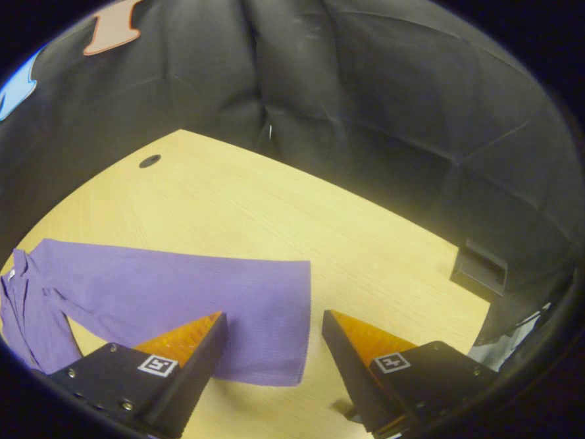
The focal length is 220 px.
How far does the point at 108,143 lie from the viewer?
0.352 metres

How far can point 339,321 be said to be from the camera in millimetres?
122

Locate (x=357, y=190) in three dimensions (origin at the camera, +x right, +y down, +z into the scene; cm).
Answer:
(18.2, -9.1, 56.2)

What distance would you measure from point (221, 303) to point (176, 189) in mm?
212

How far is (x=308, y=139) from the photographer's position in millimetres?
555

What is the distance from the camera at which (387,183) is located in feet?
1.608

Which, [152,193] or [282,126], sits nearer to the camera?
[152,193]

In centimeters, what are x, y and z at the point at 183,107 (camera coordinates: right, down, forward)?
(-28.8, -34.8, 44.0)

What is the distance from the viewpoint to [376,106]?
385 millimetres

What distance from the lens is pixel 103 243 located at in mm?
205

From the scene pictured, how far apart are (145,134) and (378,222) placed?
59.7 centimetres

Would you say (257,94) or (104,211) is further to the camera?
(257,94)

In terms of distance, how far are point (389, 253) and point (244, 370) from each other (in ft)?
0.589

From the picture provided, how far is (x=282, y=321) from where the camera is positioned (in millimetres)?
153

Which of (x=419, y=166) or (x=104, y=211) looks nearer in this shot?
(x=104, y=211)

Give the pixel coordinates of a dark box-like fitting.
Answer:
(480,268)

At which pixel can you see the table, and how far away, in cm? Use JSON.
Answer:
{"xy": [260, 209], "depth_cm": 24.7}

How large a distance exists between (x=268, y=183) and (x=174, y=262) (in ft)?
0.544

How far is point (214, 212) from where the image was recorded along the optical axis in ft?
0.799
